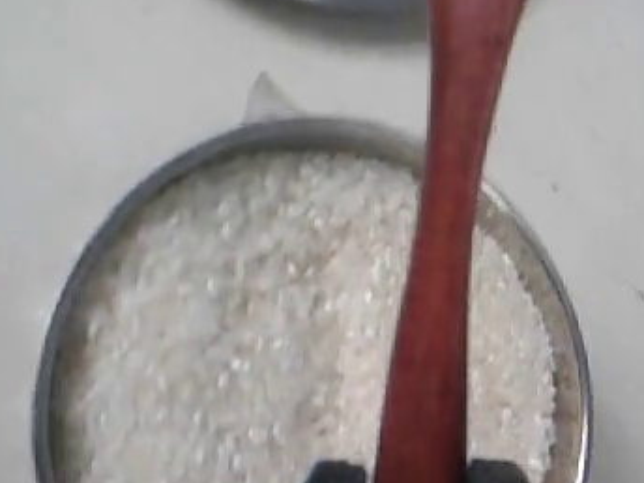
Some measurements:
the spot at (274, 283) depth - 234mm.
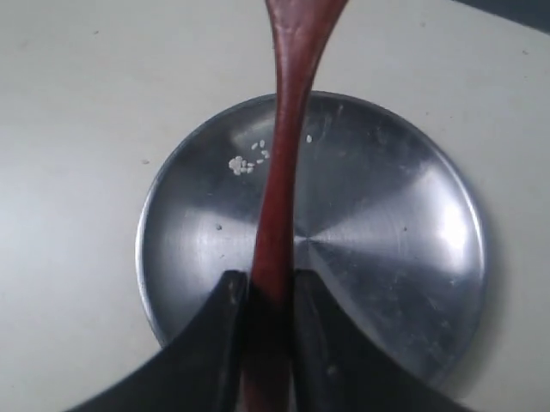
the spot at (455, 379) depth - 222mm.
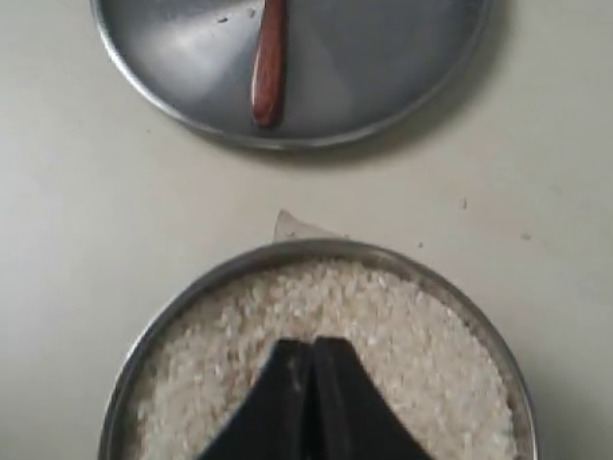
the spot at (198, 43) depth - 325mm.
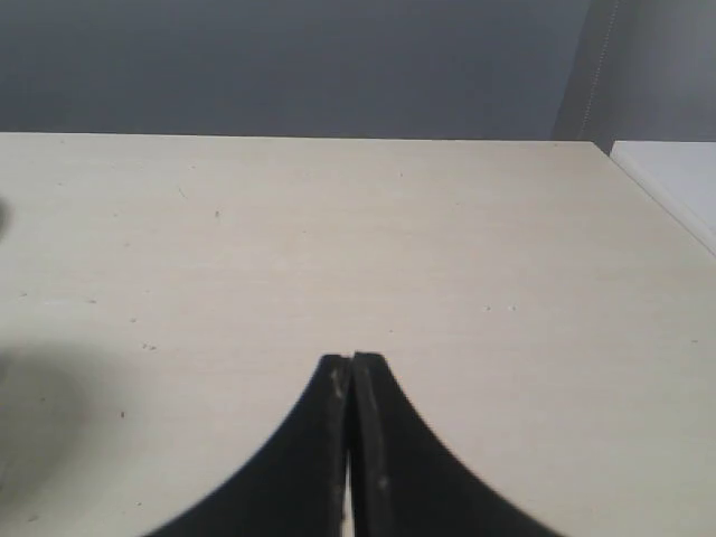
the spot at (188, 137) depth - 645mm.
